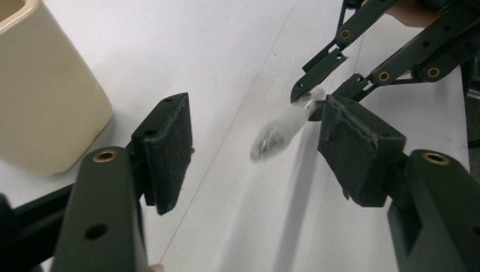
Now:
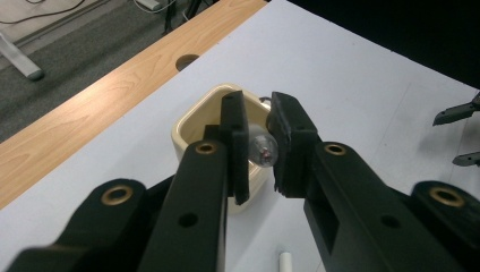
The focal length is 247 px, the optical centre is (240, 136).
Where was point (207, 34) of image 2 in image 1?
out of view
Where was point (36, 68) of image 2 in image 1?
out of view
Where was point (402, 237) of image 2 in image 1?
on the gripper
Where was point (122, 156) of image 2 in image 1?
out of view
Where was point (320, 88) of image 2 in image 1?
[195, 12]
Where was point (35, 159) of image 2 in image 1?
out of view
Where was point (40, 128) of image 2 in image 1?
out of view
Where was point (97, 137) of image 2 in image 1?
out of view
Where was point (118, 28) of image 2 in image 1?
hidden
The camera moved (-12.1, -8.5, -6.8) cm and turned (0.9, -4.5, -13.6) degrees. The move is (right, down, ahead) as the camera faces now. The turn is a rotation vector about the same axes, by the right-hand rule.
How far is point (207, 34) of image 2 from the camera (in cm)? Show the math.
In image 1: out of view, so can't triangulate
Depth by eye ≈ 46.3 cm
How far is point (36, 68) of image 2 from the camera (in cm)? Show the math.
In image 1: out of view, so can't triangulate
Depth by eye ≈ 114.1 cm
